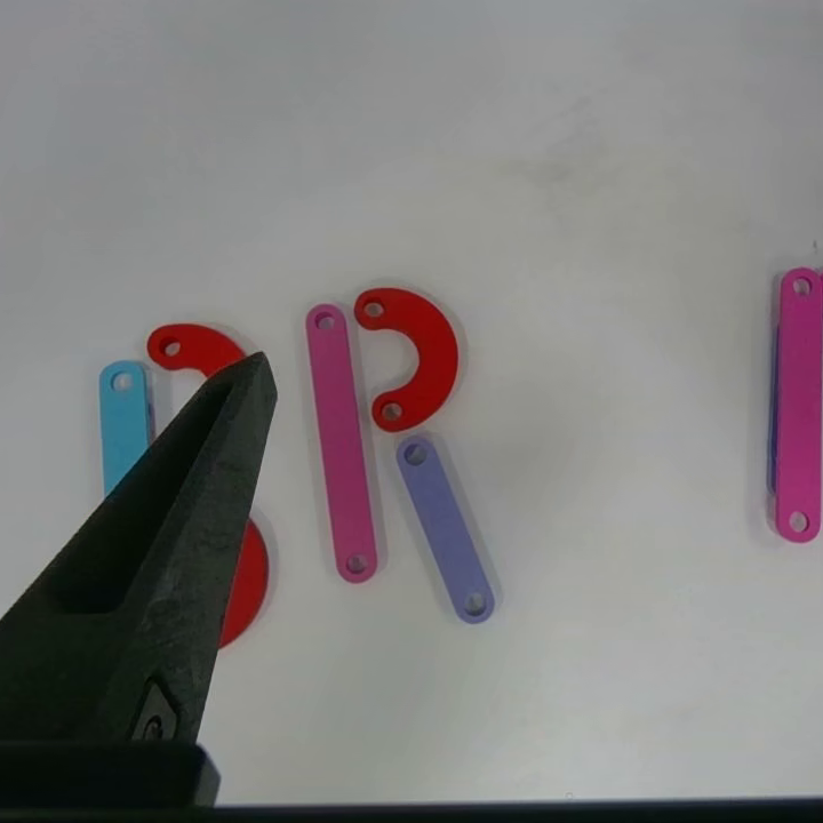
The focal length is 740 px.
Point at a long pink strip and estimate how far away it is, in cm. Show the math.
Location: (800, 295)
Endpoints: (796, 541), (801, 269)
Span in pixels = √((801 − 796)² + (541 − 269)²) = 272 px
Physical span ≈ 13.0 cm
Distance from the camera = focal length × physical span / span in pixels = 740 × 13.0 / 272 = 35.4 cm
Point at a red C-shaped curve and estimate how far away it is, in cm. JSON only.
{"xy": [185, 346], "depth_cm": 34.2}
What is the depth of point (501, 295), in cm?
36.0
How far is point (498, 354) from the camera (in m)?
0.35
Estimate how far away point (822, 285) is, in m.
0.35
